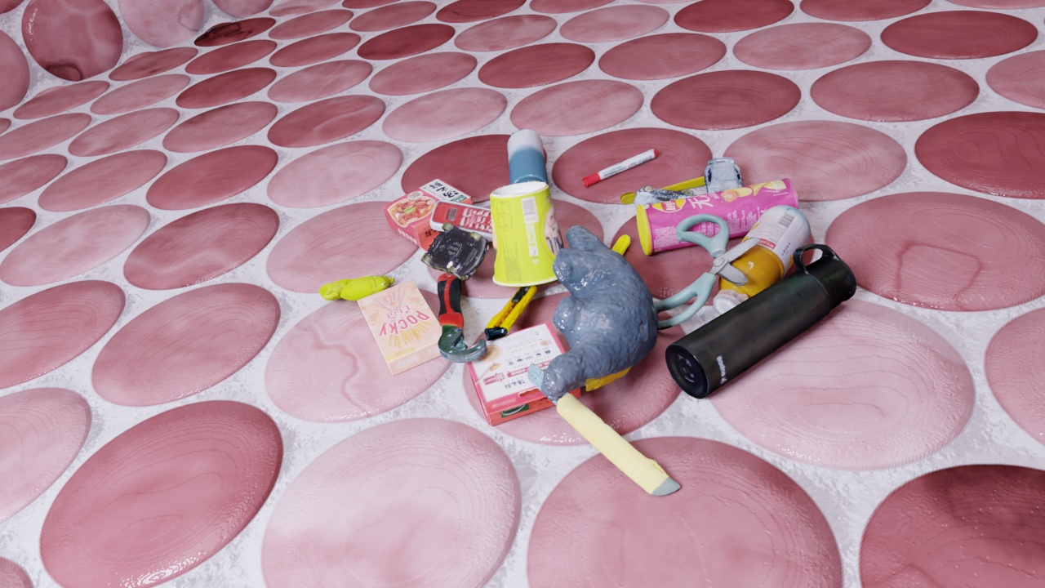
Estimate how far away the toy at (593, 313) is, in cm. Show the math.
Edge pixels: (594, 234), (553, 401)
Physical size across the view ≈ 20.2 cm
Apparent size = √((594 - 553)² + (401 - 234)²) = 172 px
Focal length ≈ 750 px
Distance from the camera = focal length × physical size / apparent size = 750 × 20.2 / 172 = 88.1 cm
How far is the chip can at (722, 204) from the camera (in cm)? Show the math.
Edge pixels: (637, 231), (798, 201)
Physical size across the view ≈ 22.6 cm
Apparent size = √((798 - 637)² + (231 - 201)²) = 164 px
Distance from the camera = focal length × physical size / apparent size = 750 × 22.6 / 164 = 103.4 cm
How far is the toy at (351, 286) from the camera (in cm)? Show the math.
Edge pixels: (318, 293), (393, 283)
Physical size across the view ≈ 10.9 cm
Apparent size = √((393 - 318)² + (293 - 283)²) = 76 px
Distance from the camera = focal length × physical size / apparent size = 750 × 10.9 / 76 = 107.6 cm
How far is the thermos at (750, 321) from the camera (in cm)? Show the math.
Edge pixels: (677, 385), (842, 261)
Physical size across the view ≈ 23.5 cm
Apparent size = √((842 - 677)² + (385 - 261)²) = 206 px
Distance from the camera = focal length × physical size / apparent size = 750 × 23.5 / 206 = 85.6 cm
